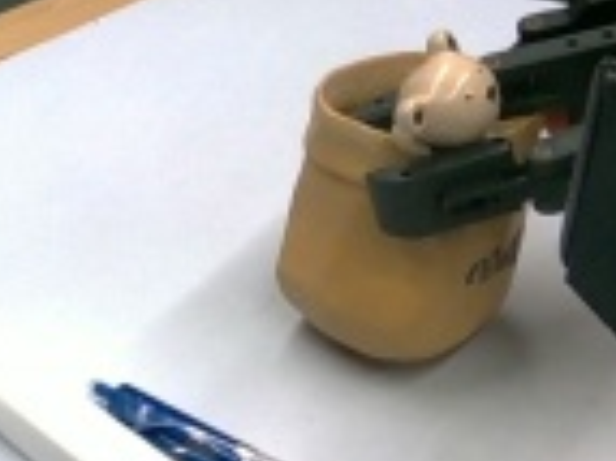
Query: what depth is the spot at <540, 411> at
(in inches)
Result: Close to 12.7 in.
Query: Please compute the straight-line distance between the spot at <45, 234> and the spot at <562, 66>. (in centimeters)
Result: ~21.1 cm
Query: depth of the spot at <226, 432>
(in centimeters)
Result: The spot at <226, 432> sits about 30.3 cm away.
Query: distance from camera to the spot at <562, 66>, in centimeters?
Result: The depth is 29.5 cm.
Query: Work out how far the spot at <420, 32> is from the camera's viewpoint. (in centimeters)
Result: Maybe 58.4 cm.
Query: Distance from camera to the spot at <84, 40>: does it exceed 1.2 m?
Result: No
